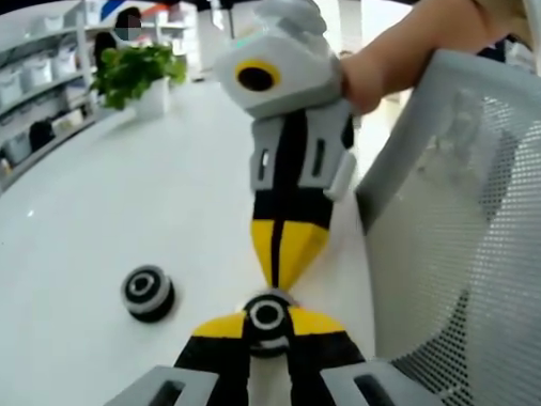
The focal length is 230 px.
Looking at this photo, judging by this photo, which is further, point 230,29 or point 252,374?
point 230,29

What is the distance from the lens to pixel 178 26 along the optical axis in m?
2.751

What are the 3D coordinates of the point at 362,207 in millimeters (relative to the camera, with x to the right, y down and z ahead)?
(108, 5, 251)

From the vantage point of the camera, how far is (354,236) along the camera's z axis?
0.195m

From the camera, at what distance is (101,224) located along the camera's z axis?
229 millimetres

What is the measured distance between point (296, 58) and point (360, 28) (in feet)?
18.207

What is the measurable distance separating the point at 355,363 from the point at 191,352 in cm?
6.1

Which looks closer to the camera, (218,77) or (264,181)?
(218,77)

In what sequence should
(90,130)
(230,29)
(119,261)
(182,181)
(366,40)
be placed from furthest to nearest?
(366,40) > (230,29) > (90,130) > (182,181) > (119,261)

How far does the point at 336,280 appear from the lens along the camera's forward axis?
0.160 metres

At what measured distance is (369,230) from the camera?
24.4 centimetres

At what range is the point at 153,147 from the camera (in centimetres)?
42.0

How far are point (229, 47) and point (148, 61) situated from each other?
65.8 centimetres

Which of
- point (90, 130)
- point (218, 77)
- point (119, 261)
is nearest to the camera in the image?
point (218, 77)

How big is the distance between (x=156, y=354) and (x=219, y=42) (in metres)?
5.343

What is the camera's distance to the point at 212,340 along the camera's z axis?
0.080 metres

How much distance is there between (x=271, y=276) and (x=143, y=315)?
0.095m

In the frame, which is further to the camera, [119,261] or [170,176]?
[170,176]

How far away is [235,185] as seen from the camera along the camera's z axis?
0.273 metres

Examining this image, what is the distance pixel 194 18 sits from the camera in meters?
3.208

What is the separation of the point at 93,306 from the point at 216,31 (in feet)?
17.633

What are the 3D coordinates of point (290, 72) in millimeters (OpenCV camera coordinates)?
(12, -78, 119)

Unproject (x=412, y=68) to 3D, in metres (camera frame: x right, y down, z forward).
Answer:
(0.145, -0.138, 0.170)
